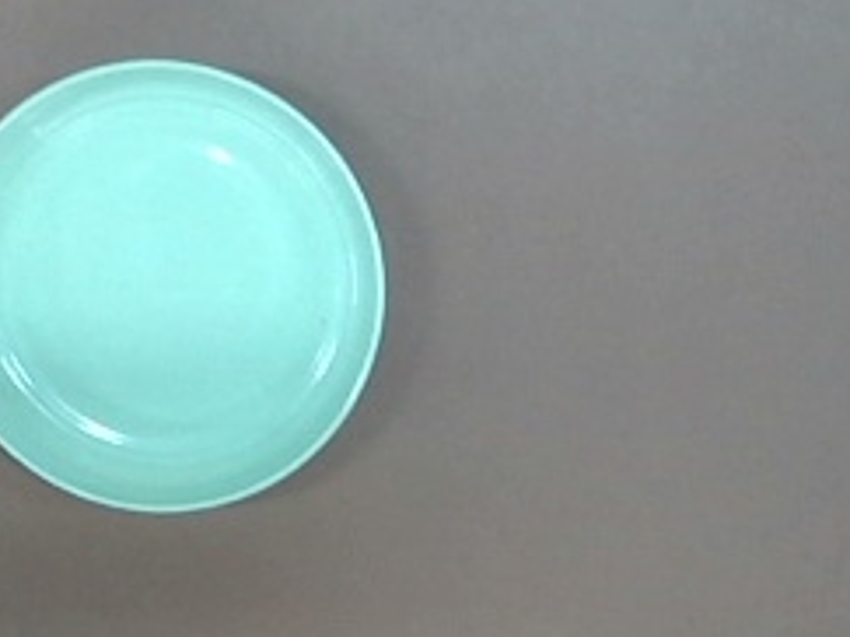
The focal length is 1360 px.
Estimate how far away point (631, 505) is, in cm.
63.1
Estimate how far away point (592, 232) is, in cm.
60.7
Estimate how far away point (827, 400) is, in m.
0.618
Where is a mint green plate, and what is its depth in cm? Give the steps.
Pixel: (155, 274)
Endpoints: (1, 442), (313, 130)
Size in the image = sqrt((313 - 1)**2 + (442 - 130)**2) = 441 px
Real size ~ 19.7 cm
Depth = focal length * real size / size in the image = 1360 * 19.7 / 441 = 60.8 cm
